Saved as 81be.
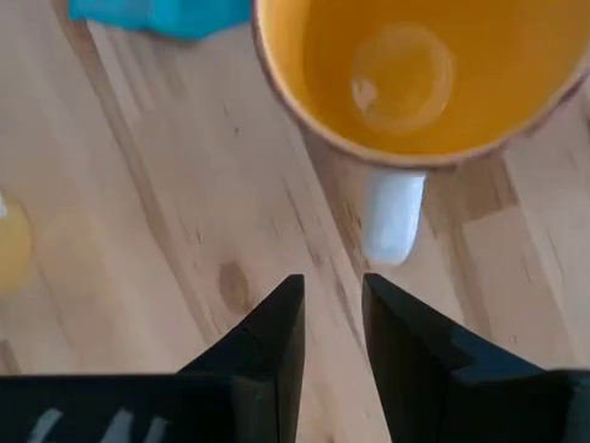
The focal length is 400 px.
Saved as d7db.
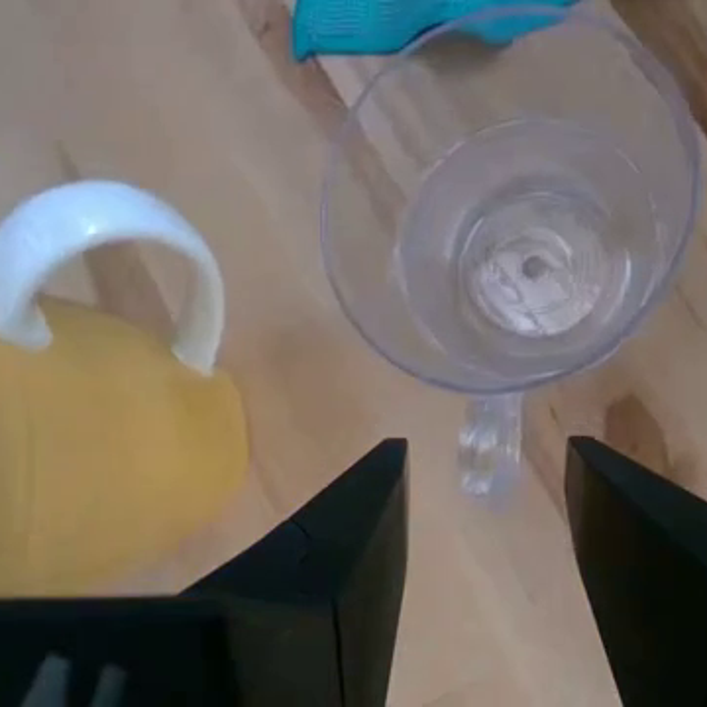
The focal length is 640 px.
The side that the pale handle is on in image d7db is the right.
